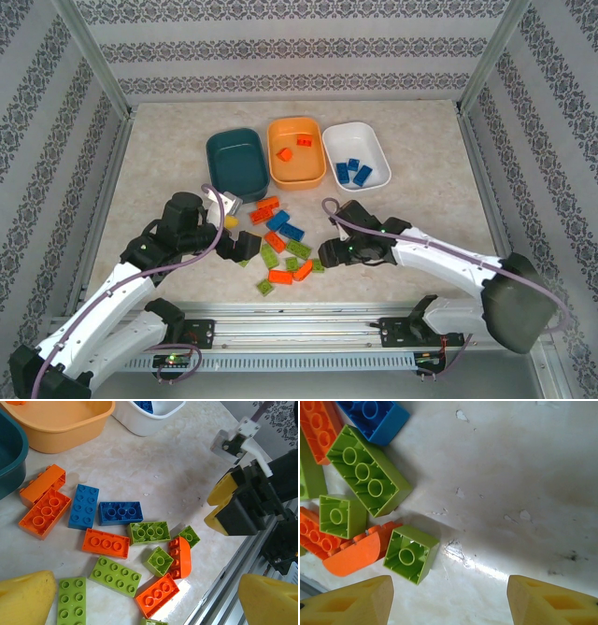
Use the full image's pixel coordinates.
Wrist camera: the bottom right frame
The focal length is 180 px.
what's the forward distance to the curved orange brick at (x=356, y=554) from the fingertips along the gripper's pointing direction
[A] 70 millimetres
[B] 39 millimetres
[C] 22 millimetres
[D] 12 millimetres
[B]
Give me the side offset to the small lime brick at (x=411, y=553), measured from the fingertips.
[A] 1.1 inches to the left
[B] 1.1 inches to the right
[A]
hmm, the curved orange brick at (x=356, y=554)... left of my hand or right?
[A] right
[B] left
[B]
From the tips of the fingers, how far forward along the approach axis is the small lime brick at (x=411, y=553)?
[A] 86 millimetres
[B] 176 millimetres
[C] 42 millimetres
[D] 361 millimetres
[C]
